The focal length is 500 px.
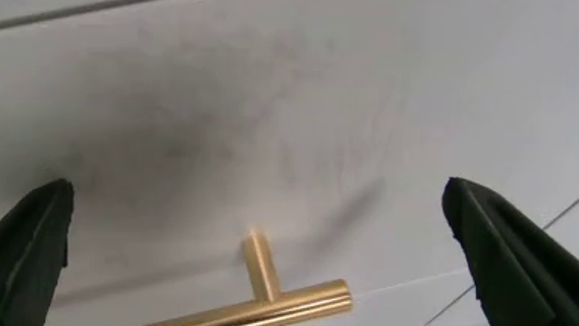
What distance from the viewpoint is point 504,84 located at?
0.152 meters

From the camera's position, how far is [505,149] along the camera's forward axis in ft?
0.614

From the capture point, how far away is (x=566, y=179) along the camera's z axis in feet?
0.742

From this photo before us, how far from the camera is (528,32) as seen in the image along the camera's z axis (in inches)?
5.34

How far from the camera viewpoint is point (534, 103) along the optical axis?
166 millimetres

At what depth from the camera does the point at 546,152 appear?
198 mm

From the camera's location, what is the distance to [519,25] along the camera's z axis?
0.133 meters
